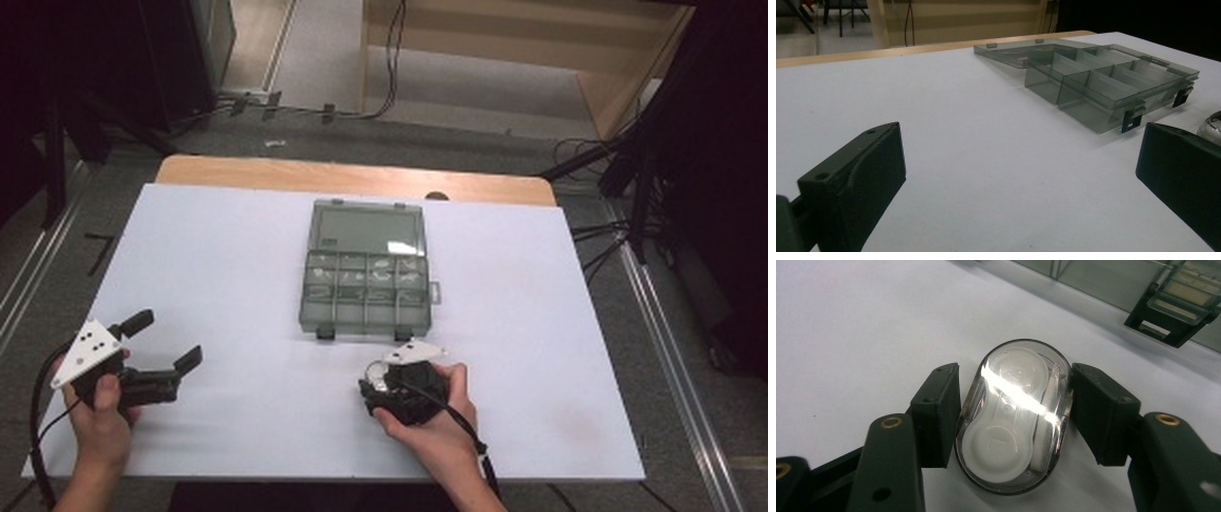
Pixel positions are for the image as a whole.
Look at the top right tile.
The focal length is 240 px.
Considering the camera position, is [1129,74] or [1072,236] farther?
[1129,74]

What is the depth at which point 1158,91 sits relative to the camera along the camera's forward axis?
26.1 centimetres

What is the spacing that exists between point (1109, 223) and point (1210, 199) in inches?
4.14

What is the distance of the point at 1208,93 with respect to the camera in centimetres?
36.3

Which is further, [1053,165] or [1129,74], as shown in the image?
[1129,74]

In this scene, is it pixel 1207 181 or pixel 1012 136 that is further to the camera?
pixel 1012 136

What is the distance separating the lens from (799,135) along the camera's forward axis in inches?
7.80

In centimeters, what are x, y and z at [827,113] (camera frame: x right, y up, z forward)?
(-16.8, 1.2, 22.7)

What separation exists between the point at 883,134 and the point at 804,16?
151.10 inches

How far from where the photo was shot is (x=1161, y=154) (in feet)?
0.27

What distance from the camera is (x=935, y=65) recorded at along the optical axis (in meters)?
0.35

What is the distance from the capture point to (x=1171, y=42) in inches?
42.52

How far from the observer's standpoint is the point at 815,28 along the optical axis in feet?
8.87

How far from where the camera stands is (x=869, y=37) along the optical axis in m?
2.58

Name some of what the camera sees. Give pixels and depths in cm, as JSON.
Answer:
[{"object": "box", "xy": [1102, 86], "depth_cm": 27.3}]

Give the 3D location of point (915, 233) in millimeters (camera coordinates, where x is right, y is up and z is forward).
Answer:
(-49, -64, 139)

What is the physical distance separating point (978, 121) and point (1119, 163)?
13.7 cm

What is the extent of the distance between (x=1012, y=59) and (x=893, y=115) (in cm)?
18.0
